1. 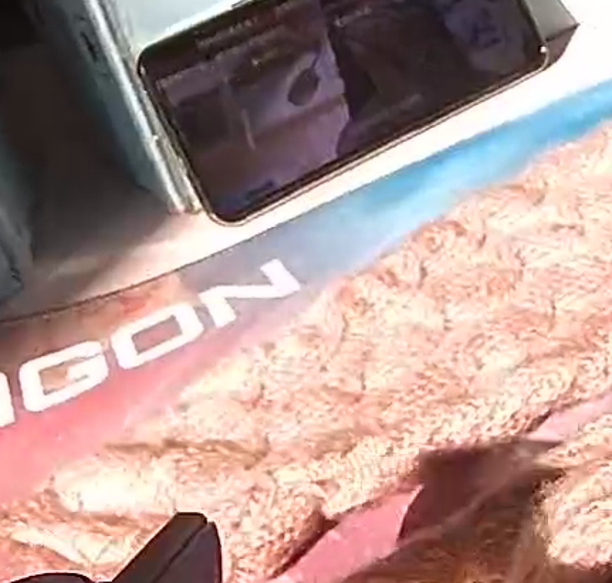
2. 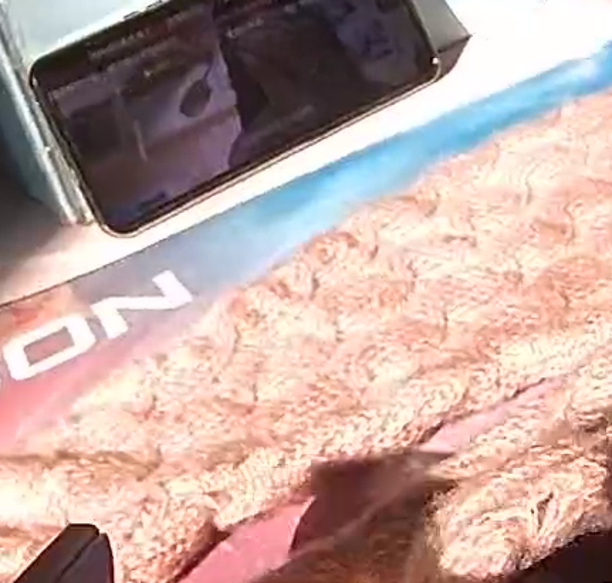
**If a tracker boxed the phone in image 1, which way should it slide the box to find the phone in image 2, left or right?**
left

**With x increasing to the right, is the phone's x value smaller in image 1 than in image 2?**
no

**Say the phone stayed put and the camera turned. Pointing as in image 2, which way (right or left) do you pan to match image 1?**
left

